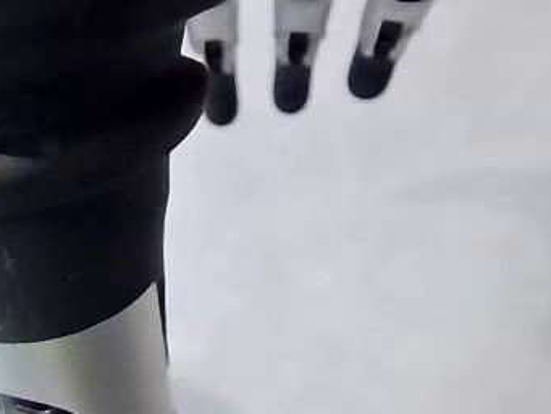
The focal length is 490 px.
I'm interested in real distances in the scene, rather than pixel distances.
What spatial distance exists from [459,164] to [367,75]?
256mm

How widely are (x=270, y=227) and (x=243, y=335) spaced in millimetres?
80

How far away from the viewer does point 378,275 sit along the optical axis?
0.386 metres

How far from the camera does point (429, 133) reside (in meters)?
0.395

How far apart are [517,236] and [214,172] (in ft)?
0.850

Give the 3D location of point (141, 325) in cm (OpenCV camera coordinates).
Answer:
(-2.1, 1.8, 7.6)

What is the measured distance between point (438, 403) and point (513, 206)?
0.170 m

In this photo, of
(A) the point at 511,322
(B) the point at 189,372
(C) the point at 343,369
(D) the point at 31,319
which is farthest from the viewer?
(A) the point at 511,322

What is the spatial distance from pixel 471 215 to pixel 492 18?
0.545 ft

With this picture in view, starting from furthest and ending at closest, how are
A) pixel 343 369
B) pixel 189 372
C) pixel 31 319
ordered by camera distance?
1. pixel 343 369
2. pixel 189 372
3. pixel 31 319

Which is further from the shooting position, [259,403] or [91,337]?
[259,403]

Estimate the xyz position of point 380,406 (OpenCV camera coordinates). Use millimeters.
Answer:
(79, 152, 390)

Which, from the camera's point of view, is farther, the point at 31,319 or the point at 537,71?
the point at 537,71

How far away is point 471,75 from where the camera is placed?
15.95 inches

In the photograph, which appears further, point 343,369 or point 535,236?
point 535,236

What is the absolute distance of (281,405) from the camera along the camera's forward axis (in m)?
0.369

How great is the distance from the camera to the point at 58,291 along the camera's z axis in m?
0.064

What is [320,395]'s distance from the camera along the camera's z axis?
377mm

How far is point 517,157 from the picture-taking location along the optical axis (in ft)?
1.372

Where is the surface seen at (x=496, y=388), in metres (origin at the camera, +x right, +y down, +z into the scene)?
(0.178, 0.147, 0.418)

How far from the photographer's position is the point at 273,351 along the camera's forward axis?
0.366 m

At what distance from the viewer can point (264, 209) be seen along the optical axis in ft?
1.180

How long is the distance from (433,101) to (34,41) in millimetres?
387
